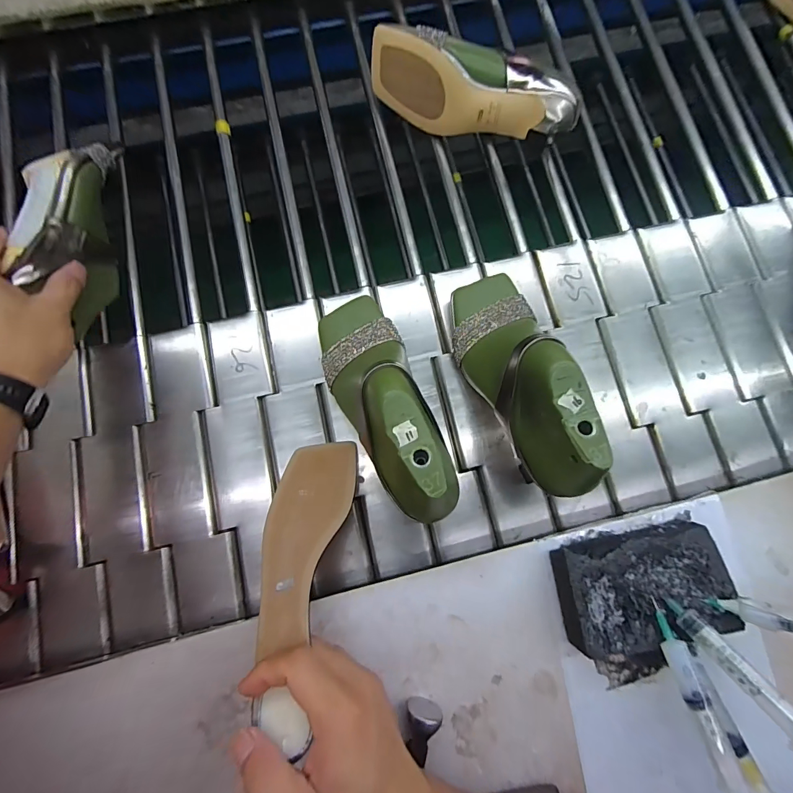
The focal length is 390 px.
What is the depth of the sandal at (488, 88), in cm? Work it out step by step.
Edges: (371, 52), (578, 120)
True size ≈ 25.0 cm
Size in the image = √((578 - 371)² + (120 - 52)²) = 218 px
Distance from the camera = focal length × true size / size in the image = 390 × 25.0 / 218 = 44.7 cm
